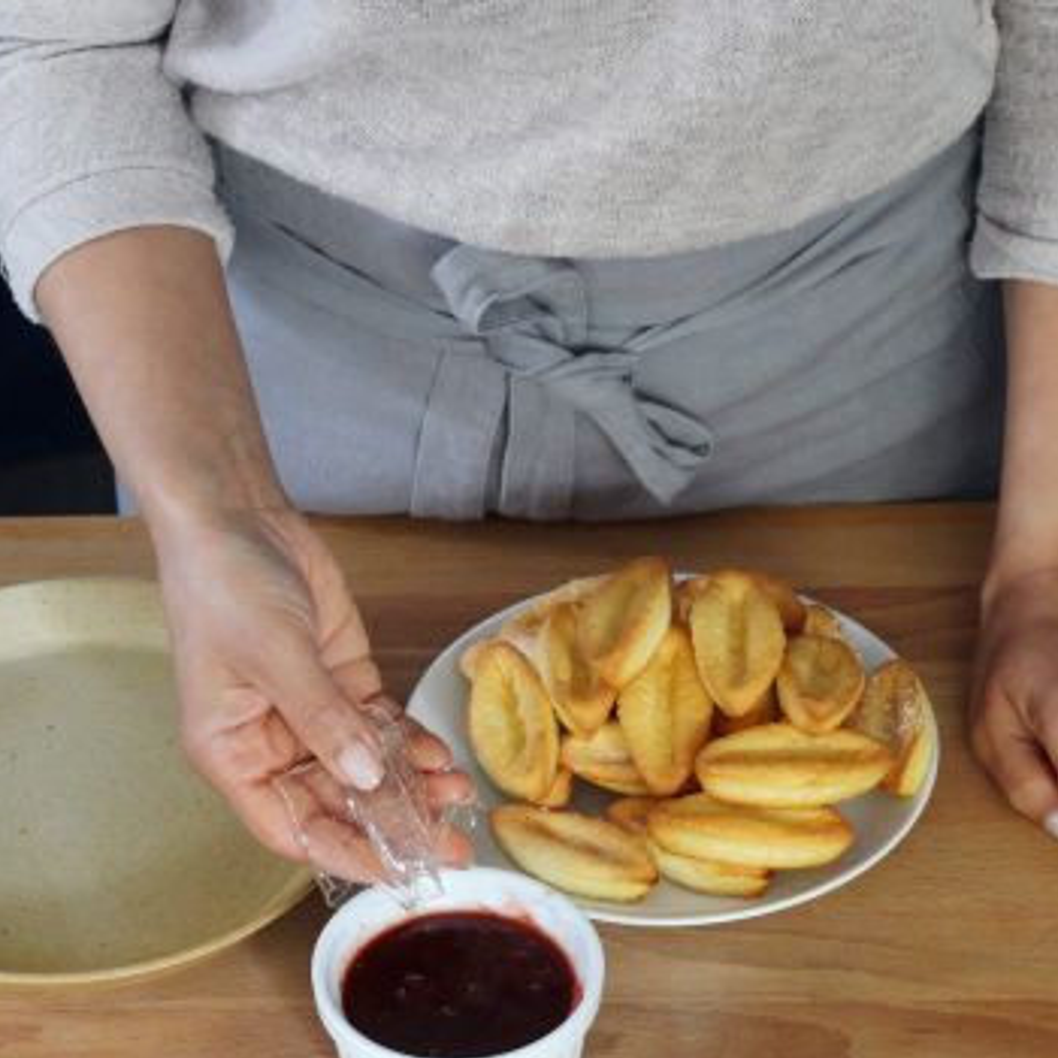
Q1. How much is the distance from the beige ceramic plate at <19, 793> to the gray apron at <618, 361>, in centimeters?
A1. About 31 centimeters

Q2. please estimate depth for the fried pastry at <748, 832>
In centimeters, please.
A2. About 125 centimeters

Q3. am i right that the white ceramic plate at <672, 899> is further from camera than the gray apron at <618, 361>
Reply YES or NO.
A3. NO

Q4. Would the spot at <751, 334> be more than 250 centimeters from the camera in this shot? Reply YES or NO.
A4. NO

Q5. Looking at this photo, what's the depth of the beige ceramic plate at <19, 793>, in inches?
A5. About 54 inches

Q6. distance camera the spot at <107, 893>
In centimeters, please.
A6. About 132 centimeters

